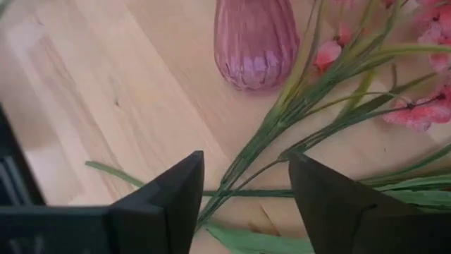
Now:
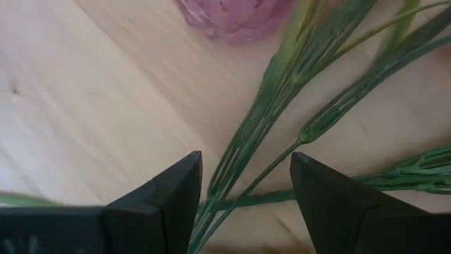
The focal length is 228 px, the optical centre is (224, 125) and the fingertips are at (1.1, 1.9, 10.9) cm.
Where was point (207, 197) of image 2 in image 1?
[220, 184]
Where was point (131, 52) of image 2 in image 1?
[187, 89]
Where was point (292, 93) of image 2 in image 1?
[278, 132]
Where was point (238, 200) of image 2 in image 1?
[236, 190]
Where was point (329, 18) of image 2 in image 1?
[307, 91]
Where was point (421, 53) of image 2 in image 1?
[363, 119]
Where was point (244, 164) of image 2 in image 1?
[244, 168]
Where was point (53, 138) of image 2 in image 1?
[133, 135]
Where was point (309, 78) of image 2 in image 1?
[289, 125]
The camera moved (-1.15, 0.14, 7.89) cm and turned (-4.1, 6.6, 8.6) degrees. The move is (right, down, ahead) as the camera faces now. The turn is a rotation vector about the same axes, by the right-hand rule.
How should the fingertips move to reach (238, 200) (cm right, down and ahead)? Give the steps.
Match in image 1: (236, 190)
Lens distortion: small
Corrected for the turn = (236, 190) rotated by (4.1, -6.6, -8.6) degrees = (218, 172)
Disparity in y = 172 − 200 = -28 px
Pixels from centre = 172 − 125 = 47 px
Depth = (focal length × move down − pixels from centre × move ahead) / disparity = (228 × 0.14 − 47 × 7.89) / (-28) = (31.92 − 370.83) / (-28) = -338.91 / (-28) = 12.1 cm
Right of the camera = (x − centre x) × depth / focal length = (238 − 224) × 12.1 / 228 = 0.7 cm
Down from the camera = (y − centre y) × depth / focal length = (200 − 125) × 12.1 / 228 = 4.0 cm
From the fingertips = (right, down, depth) − fingertips = (0.7, 4.0, 12.1) − (1.1, 1.9, 10.9) = (-0.4, 2.1, 1.2) cm
If I closed now, would that point be between the fingertips? no
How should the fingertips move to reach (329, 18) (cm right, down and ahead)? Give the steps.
Match in image 1: (307, 91)
Lens distortion: small
Corrected for the turn = (307, 91) rotated by (4.1, -6.6, -8.6) degrees = (272, 66)
Disparity in x = 272 − 329 = -57 px
Pixels from centre = 272 − 224 = 48 px
Depth = (focal length × move right − pixels from centre × move ahead) / disparity = (228 × (-1.15) − 48 × 7.89) / (-57) = (-262.2 − 378.72) / (-57) = -640.92 / (-57) = 11.2 cm
Right of the camera = (x − centre x) × depth / focal length = (329 − 224) × 11.2 / 228 = 5.2 cm
Down from the camera = (y − centre y) × depth / focal length = (18 − 125) × 11.2 / 228 = -5.3 cm
From the fingertips = (right, down, depth) − fingertips = (5.2, -5.3, 11.2) − (1.1, 1.9, 10.9) = (4.1, -7.2, 0.3) cm
If I closed now, would that point be between the fingertips? no
